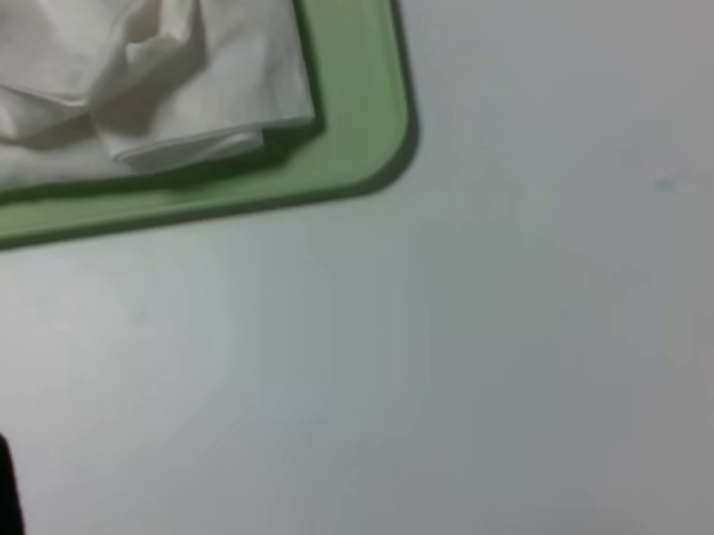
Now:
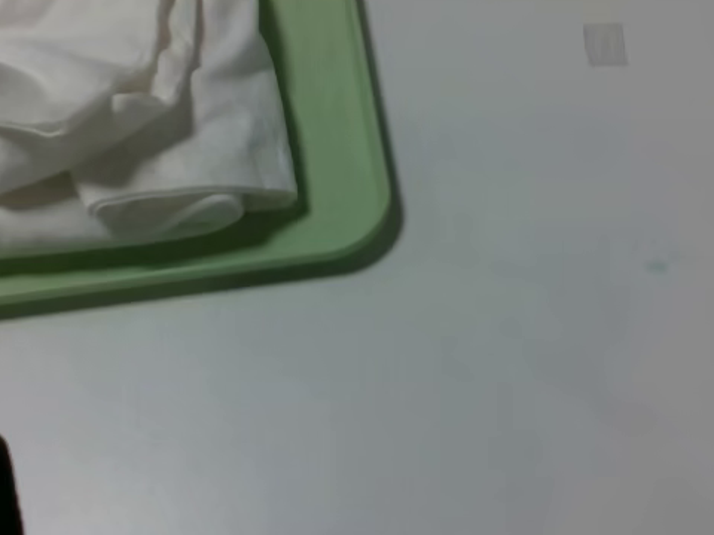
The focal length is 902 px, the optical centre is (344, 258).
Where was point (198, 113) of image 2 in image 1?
[211, 40]
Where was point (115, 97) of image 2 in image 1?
[128, 47]
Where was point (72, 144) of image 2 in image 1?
[92, 104]
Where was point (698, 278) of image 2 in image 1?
[701, 205]
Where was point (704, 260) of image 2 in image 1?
[709, 186]
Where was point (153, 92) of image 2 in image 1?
[165, 27]
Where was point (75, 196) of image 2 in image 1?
[95, 137]
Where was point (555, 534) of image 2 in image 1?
[554, 452]
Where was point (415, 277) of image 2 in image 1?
[433, 207]
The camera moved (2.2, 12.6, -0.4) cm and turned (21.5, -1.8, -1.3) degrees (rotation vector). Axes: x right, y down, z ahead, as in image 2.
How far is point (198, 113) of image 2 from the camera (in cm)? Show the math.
In image 1: (211, 40)
Lens distortion: small
Without the rotation = (211, 40) rotated by (-21.5, 1.8, 1.3) degrees = (243, 381)
Parallax in y = 381 - 113 = 268 px
Pixels from centre = 381 - 258 = 123 px
Depth = (focal length * move down - pixels from centre * move ahead) / parallax = (902 * 12.6 - 123 * (-0.4)) / 268 = (11365.2 - (-49.2)) / 268 = 11414.4 / 268 = 42.6 cm
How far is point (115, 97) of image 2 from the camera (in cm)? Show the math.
In image 1: (128, 47)
Lens distortion: small
Without the rotation = (128, 47) rotated by (-21.5, 1.8, 1.3) degrees = (162, 386)
Parallax in y = 386 - 97 = 289 px
Pixels from centre = 386 - 258 = 128 px
Depth = (focal length * move down - pixels from centre * move ahead) / parallax = (902 * 12.6 - 128 * (-0.4)) / 289 = (11365.2 - (-51.2)) / 289 = 11416.4 / 289 = 39.5 cm
